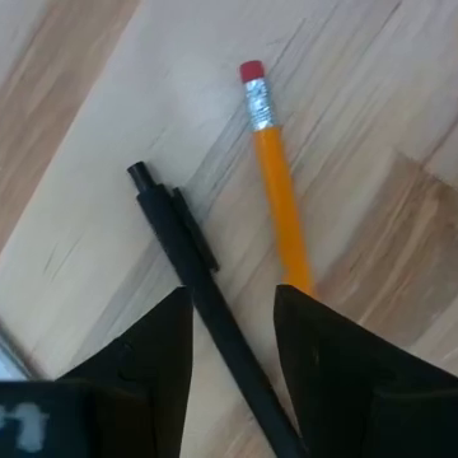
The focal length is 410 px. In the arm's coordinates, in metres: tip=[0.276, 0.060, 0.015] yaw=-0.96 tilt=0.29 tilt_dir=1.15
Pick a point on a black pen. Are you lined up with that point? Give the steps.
Black pen: at (173, 227)
Where the gripper would land: (242, 286)
Error right in the picture ≈ -0.021 m
Error up in the picture ≈ 0.019 m
Picture right, in the arm's axes = (cos(yaw), sin(yaw)) = (cos(-0.96), sin(-0.96)) = (0.574, -0.819)
Picture up, in the arm's axes = (-sin(yaw), cos(yaw)) = (0.819, 0.574)
Move = error right × picture right + error up × picture up = -0.021 × (0.574, -0.819) + 0.019 × (0.819, 0.574) = (0.004, 0.028) m
New position = tip + move = (0.276, 0.060) + (0.004, 0.028) = (0.280, 0.088) m
Length of the move = √(0.004² + 0.028²) = 0.028 m
Lined up (within 0.02 m)? 0.028 ≥ 0.02, so no
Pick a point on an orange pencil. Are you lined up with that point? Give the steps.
Orange pencil: at (274, 191)
Where the gripper would land: (242, 286)
Error right in the picture ≈ 0.009 m
Error up in the picture ≈ 0.029 m
Picture right, in the arm's axes = (cos(yaw), sin(yaw)) = (cos(-0.96), sin(-0.96)) = (0.574, -0.819)
Picture up, in the arm's axes = (-sin(yaw), cos(yaw)) = (0.819, 0.574)
Move = error right × picture right + error up × picture up = 0.009 × (0.574, -0.819) + 0.029 × (0.819, 0.574) = (0.029, 0.009) m
New position = tip + move = (0.276, 0.060) + (0.029, 0.009) = (0.305, 0.069) m
Length of the move = √(0.029² + 0.009²) = 0.030 m
Lined up (within 0.02 m)? 0.030 ≥ 0.02, so no
